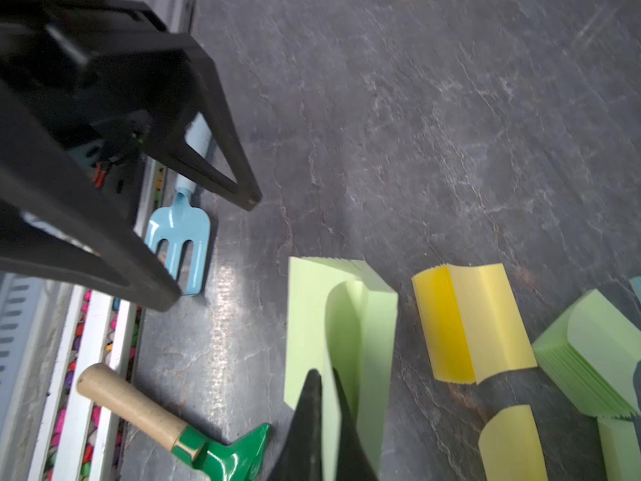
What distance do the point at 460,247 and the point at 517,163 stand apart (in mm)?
109

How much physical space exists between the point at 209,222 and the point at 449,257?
0.225m

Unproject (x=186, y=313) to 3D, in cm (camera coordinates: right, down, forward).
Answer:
(-11.9, 6.0, 23.9)

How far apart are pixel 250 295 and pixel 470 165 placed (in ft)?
0.809

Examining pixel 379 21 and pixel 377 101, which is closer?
pixel 377 101

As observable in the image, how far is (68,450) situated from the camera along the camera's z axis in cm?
21.3

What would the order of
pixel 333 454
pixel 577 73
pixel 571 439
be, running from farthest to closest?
pixel 577 73, pixel 571 439, pixel 333 454

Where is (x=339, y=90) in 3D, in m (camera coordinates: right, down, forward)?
(0.022, -0.163, 0.309)

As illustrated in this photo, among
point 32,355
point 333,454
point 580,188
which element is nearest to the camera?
point 333,454

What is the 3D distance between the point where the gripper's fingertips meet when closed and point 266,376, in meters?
0.144

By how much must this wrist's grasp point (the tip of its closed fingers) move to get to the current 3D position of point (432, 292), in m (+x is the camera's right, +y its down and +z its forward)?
(0.085, -0.011, 0.112)

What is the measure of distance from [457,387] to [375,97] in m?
0.278

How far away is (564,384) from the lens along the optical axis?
0.205m

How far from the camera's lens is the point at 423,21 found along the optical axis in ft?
1.110

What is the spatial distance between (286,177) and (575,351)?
0.264 meters

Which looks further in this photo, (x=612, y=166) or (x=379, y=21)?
(x=379, y=21)

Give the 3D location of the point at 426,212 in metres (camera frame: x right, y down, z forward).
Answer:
(0.101, -0.025, 0.260)

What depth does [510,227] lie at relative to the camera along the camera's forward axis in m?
0.252

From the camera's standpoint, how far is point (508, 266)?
0.794ft

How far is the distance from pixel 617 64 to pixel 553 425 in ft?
1.223

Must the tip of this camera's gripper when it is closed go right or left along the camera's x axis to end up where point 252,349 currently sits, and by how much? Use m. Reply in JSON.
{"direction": "left", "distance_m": 0.057}

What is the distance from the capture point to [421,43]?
1.072 feet

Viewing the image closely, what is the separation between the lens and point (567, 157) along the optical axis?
27.3 centimetres

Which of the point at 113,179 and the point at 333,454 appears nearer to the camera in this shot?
the point at 333,454

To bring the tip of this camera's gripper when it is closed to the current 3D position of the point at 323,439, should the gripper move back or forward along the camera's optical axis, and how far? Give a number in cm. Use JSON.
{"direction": "back", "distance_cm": 2.6}

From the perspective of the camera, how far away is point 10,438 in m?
0.217

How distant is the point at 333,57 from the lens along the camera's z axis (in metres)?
0.325
